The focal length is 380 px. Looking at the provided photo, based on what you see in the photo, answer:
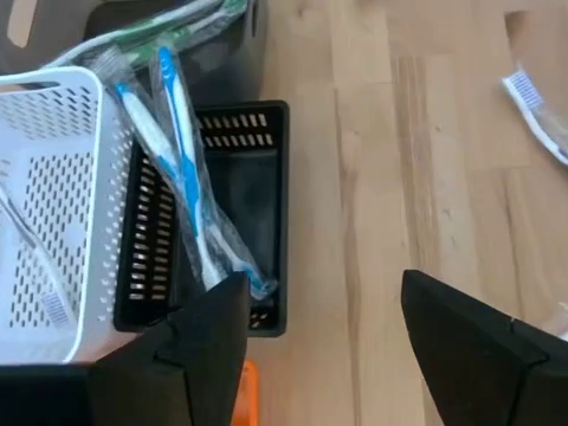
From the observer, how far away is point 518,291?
0.853 feet

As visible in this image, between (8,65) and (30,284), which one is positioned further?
(30,284)

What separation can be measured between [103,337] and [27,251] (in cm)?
14.1

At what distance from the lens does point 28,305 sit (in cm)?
30.9

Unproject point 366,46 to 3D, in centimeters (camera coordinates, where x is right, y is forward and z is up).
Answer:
(6.9, 32.0, 13.9)

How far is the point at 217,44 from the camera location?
34.0cm

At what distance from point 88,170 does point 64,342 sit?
141mm

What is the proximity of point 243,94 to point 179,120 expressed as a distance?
6.1 cm

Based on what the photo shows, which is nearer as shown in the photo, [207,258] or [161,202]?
[207,258]

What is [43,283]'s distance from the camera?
1.021 ft

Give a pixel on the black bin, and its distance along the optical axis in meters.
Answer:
[250, 202], 0.302 meters

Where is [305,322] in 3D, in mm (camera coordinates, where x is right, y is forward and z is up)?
(16, 277, -79)

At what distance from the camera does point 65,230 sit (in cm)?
31.9

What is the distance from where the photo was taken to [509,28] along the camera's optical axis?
304 mm

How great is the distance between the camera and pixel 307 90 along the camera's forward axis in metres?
0.32

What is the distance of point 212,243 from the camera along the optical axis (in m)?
0.27

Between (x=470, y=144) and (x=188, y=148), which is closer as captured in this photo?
(x=188, y=148)

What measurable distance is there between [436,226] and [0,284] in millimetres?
350
